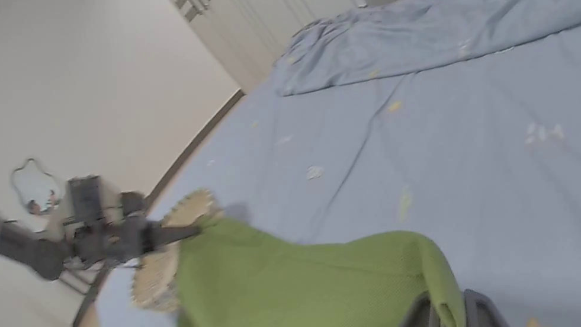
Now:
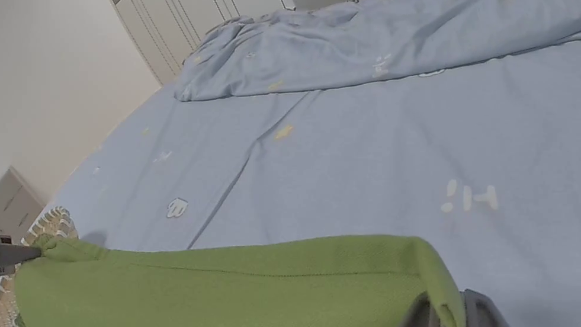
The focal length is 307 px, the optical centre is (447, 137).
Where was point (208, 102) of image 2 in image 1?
[312, 93]
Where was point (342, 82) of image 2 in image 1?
[432, 65]
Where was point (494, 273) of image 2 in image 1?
[564, 174]
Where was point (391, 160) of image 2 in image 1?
[485, 115]
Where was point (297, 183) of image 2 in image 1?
[417, 139]
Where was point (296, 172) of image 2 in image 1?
[414, 131]
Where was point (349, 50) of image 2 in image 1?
[434, 39]
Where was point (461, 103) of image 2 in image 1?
[530, 71]
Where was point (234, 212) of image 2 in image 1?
[370, 165]
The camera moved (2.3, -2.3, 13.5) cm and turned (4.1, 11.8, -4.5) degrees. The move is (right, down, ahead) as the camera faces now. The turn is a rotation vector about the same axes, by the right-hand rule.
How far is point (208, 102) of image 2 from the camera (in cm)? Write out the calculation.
Match in image 1: (312, 93)
Lens distortion: too large to triangulate
Estimated depth ≈ 60.2 cm
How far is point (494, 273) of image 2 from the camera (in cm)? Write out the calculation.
Match in image 1: (564, 174)
Lens distortion: too large to triangulate
Estimated depth ≈ 20.2 cm
